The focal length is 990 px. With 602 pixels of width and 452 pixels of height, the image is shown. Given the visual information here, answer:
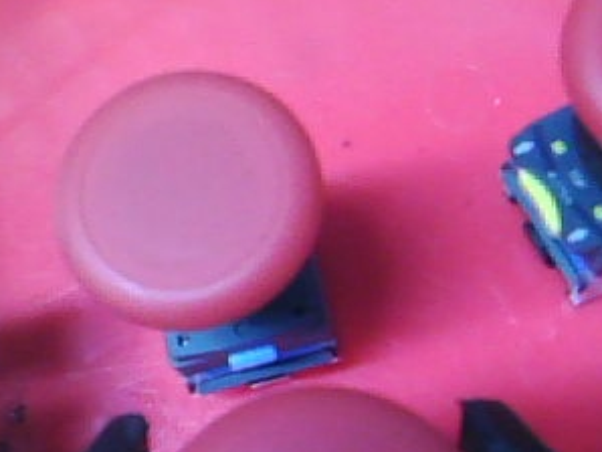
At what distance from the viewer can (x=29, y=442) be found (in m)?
0.206

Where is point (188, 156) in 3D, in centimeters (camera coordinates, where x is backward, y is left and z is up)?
(-14.0, 1.6, 1.0)

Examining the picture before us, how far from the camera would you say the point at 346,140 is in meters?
0.221

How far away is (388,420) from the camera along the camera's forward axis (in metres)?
0.095

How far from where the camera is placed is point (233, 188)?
13.8 cm

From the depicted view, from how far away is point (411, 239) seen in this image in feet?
0.700

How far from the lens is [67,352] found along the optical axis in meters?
0.211

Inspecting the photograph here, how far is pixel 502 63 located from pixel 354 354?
7.4 cm

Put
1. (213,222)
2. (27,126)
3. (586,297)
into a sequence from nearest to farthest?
(213,222)
(586,297)
(27,126)

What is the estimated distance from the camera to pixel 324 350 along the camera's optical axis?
18.8 centimetres

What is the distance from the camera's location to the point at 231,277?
0.444ft

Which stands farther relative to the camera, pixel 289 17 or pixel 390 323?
pixel 289 17

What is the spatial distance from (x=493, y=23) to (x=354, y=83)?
35 mm

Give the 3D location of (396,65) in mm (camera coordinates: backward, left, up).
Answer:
(-226, -22, 37)

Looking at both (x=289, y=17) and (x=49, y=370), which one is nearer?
(x=49, y=370)

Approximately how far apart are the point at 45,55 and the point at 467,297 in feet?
0.370

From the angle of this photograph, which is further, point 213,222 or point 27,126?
point 27,126

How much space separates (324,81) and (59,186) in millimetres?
97

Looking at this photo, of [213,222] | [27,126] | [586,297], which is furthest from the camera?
[27,126]

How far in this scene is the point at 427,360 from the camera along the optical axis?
0.673 ft

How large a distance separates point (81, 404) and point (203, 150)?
0.290ft

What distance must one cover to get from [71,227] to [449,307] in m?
0.095

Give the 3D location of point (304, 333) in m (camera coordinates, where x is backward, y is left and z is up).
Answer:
(-0.175, -0.001, -0.019)
